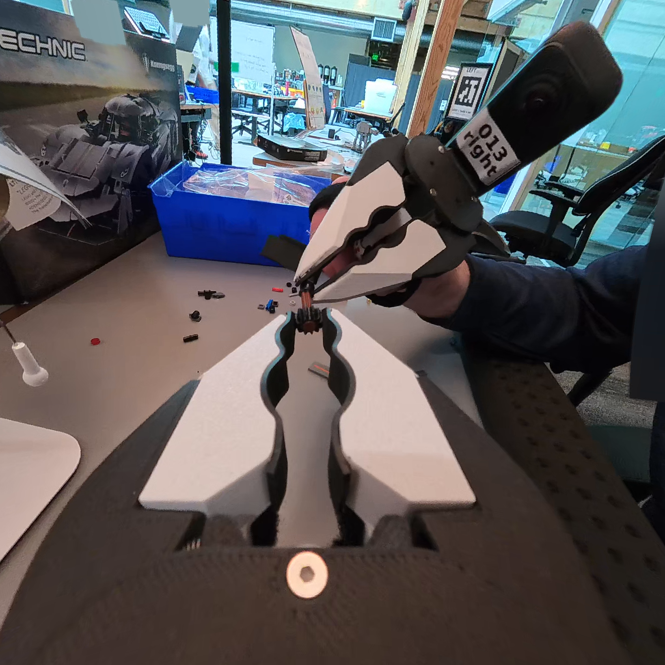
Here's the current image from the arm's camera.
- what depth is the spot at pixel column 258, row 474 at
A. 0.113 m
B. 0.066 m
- B. 0.066 m
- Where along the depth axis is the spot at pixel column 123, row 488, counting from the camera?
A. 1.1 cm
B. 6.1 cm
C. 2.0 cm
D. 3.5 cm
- B. 6.1 cm
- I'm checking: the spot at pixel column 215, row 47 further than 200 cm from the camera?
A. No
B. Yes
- B. Yes
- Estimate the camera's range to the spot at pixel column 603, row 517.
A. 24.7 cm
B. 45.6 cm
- A. 24.7 cm
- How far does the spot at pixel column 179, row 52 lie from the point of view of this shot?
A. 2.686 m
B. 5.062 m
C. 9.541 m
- A. 2.686 m
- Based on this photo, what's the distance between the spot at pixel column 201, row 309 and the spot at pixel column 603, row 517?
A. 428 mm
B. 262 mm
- A. 428 mm
